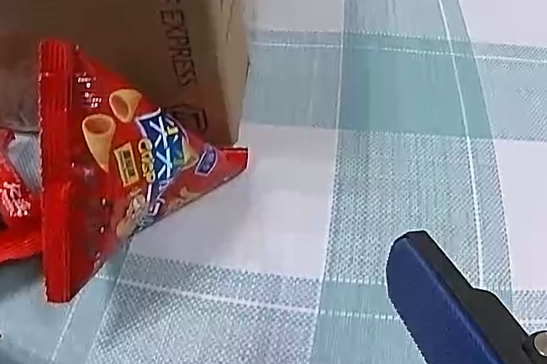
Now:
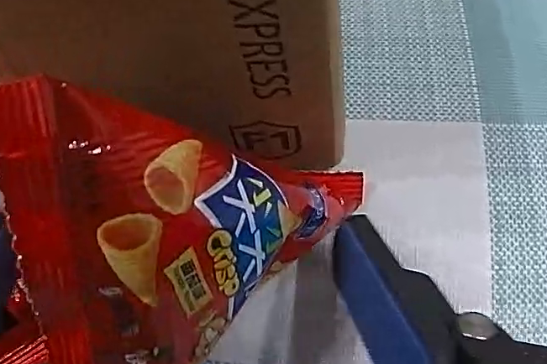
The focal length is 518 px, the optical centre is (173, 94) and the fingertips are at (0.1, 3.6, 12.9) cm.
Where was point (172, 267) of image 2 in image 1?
[118, 150]
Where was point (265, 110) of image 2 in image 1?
[184, 95]
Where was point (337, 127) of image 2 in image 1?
[230, 116]
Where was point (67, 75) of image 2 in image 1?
[79, 44]
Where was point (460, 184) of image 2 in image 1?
[317, 164]
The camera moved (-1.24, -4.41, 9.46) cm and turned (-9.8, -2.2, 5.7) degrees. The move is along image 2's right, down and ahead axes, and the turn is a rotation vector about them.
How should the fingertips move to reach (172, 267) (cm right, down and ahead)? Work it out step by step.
Same point in image 1: (118, 150)
Lens distortion: small
With the camera's turn undone = (118, 150) rotated by (9.8, 2.2, -5.7) degrees = (140, 65)
Shift in y = 65 - 267 = -202 px
Pixels from centre = 65 - 94 = -29 px
Depth = (focal length · move down - pixels from centre · move ahead) / shift = (518 · (-4.41) - (-29) · 9.46) / (-202) = (-2284.38 - (-274.34)) / (-202) = -2010.04 / (-202) = 10.0 cm
Right of the camera ≈ 0.0 cm
Down from the camera ≈ 3.5 cm
Offset = (right, down, depth) - fingertips = (0.0, 3.5, 10.0) - (0.1, 3.6, 12.9) = (-0.1, -0.1, -2.9) cm
Between the fingers? maybe
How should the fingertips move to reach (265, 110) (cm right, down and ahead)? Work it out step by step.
Same point in image 1: (184, 95)
Lens distortion: small
With the camera's turn undone = (184, 95) rotated by (9.8, 2.2, -5.7) degrees = (200, 3)
Shift in y = 3 - 110 = -107 px
Pixels from centre = 3 - 94 = -91 px
Depth = (focal length · move down - pixels from centre · move ahead) / shift = (518 · (-4.41) - (-91) · 9.46) / (-107) = (-2284.38 - (-860.86)) / (-107) = -1423.52 / (-107) = 13.3 cm
Right of the camera = (x - centre x) · depth / focal length = (265 - 173) · 13.3 / 518 = 2.4 cm
Down from the camera = (y - centre y) · depth / focal length = (110 - 94) · 13.3 / 518 = 0.4 cm
Offset = (right, down, depth) - fingertips = (2.4, 0.4, 13.3) - (0.1, 3.6, 12.9) = (2.3, -3.2, 0.4) cm
Between the fingers? no
